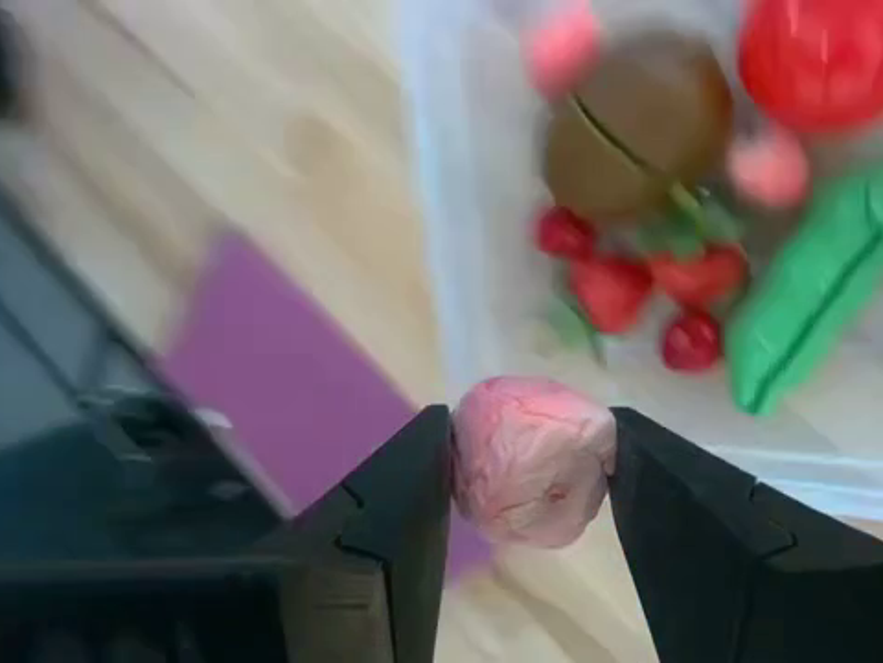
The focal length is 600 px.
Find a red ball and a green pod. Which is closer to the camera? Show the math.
Red ball: pixel (839, 54), depth ≈ 15.3 cm
Green pod: pixel (830, 277), depth ≈ 17.7 cm
Comparison: 15.3 < 17.7
Closer to the camera: red ball
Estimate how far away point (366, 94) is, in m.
0.282
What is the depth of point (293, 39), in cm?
29.4
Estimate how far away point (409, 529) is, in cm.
6.4
